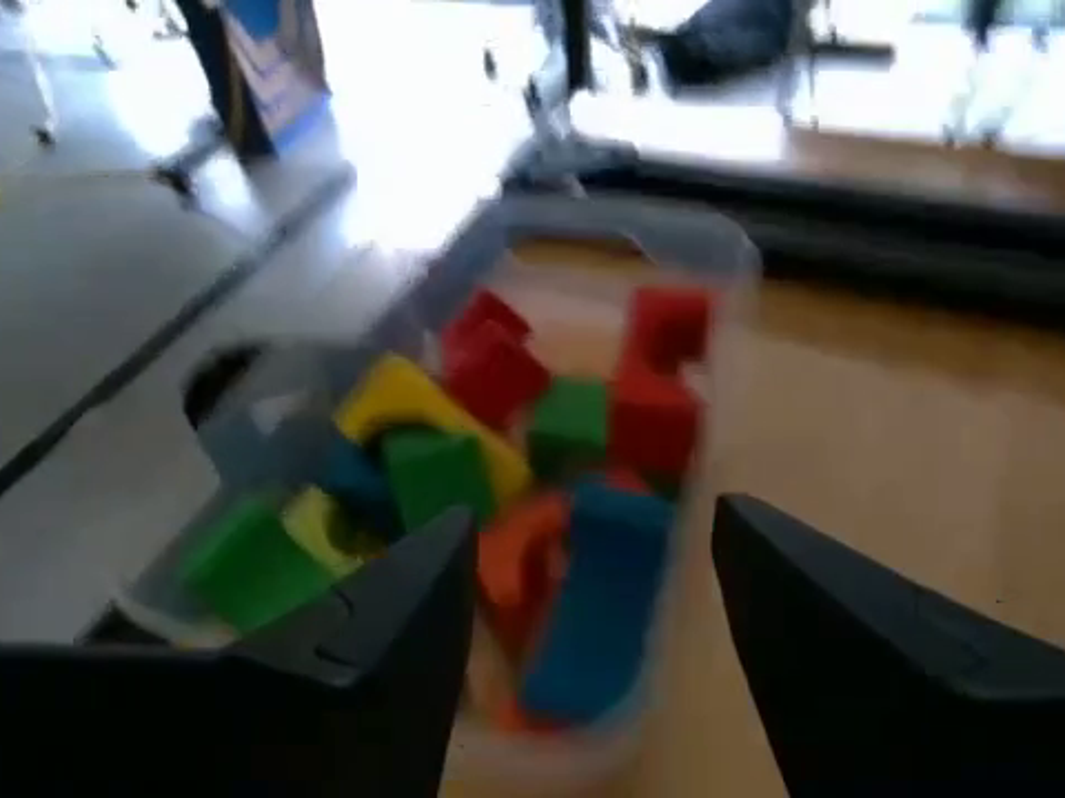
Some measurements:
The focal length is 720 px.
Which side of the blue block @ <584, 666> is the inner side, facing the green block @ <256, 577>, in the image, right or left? left
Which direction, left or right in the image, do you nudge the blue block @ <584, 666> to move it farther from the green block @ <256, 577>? right
